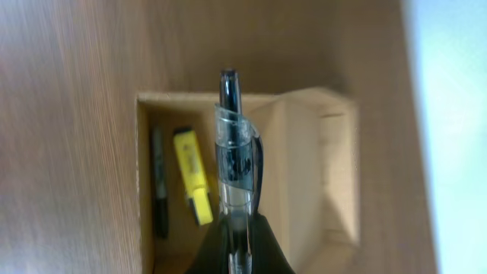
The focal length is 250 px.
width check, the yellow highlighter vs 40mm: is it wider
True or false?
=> false
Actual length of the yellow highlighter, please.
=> 126mm
